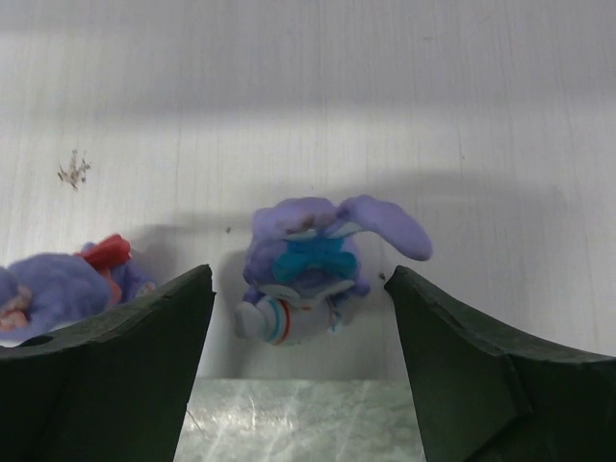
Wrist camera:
- true distance the spot at pixel (x=573, y=296) to the spot at pixel (x=536, y=199): 0.040 metres
- depth reading for the spot at pixel (x=104, y=113): 0.176 metres
- distance the spot at pixel (x=475, y=267) to the spot at pixel (x=396, y=295): 0.034 metres
- the spot at pixel (x=475, y=267) depth value: 0.151 metres
- 3D distance between the spot at pixel (x=104, y=113) and the spot at pixel (x=108, y=149): 0.018 metres
- nearer the camera, the spot at pixel (x=108, y=149) or the spot at pixel (x=396, y=295): the spot at pixel (x=396, y=295)
- range to the spot at pixel (x=599, y=100): 0.157 metres
- the spot at pixel (x=573, y=296) camera depth: 0.146 metres
